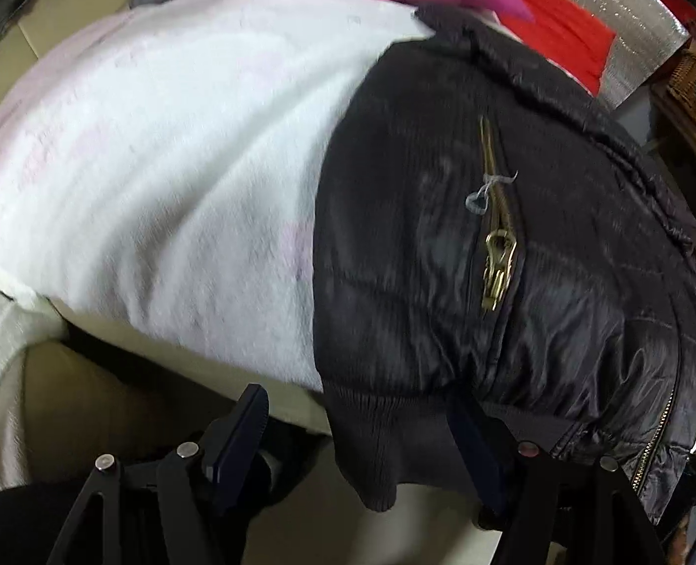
**How far does the point at (291, 306) lie from the point of view of this shot? Use inches.**
Approx. 4.6 inches

**How far does the point at (365, 264) lie from the point of view of this shot? Use inches.**
Approx. 4.0 inches

**How far does the point at (205, 151) lie from the point of view of this shot? Use inches.**
Approx. 4.9 inches

**How far does the point at (524, 107) lie from the point of view of this shot? Use inches.**
Approx. 7.3 inches

